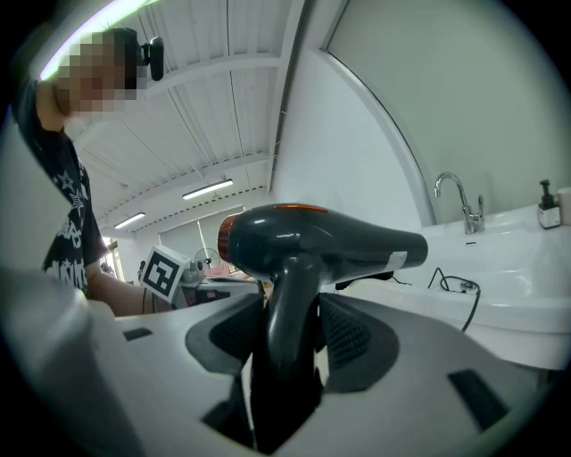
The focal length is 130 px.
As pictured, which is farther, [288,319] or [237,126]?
[237,126]

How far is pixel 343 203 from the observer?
1.172 metres

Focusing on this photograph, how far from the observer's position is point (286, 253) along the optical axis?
0.312 ft

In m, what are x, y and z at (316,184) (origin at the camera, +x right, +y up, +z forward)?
(0.319, 0.502, 1.562)

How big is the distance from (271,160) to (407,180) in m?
2.779

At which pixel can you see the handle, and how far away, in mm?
(290, 303), 79 mm

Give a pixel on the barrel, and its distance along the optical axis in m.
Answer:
[329,239], 0.097 m

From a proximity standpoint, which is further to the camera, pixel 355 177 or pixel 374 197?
pixel 355 177

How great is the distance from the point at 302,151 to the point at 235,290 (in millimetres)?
1820

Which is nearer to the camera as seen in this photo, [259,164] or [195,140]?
[195,140]

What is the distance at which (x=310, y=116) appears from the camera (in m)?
1.184

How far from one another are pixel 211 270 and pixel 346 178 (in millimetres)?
3539

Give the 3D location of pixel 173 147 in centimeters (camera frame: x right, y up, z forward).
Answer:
(-193.3, 130.7, 164.3)

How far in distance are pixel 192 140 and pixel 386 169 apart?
263.4cm

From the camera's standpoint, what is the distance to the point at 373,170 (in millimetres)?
759

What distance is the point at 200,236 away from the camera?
3.939 m

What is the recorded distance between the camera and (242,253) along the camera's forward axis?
0.098 metres

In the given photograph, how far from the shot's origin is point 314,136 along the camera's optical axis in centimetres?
126.7

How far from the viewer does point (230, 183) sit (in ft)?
9.329
